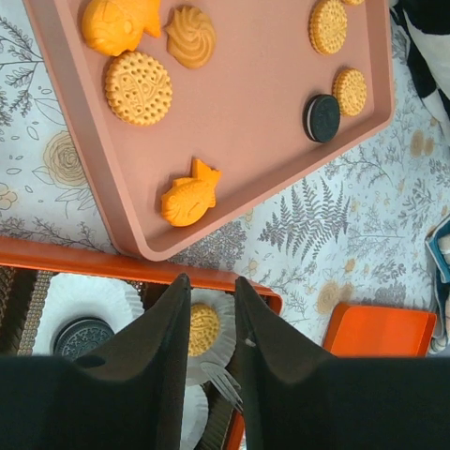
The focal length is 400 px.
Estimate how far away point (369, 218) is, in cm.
54.4
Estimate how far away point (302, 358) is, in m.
0.076
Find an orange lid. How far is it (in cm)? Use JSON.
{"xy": [370, 330], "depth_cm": 60.6}
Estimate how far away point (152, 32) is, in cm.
27.2
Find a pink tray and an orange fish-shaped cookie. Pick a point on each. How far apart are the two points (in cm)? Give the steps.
Pink tray: at (232, 122), depth ~ 34.1 cm
Orange fish-shaped cookie: at (188, 199), depth ~ 30.6 cm
Gap in the image plane ~ 7.6 cm
Depth gap = 34.1 - 30.6 = 3.5 cm
Total distance = sqrt(gap in the image plane**2 + depth gap**2) = sqrt(7.6**2 + 3.5**2) = 8.4 cm
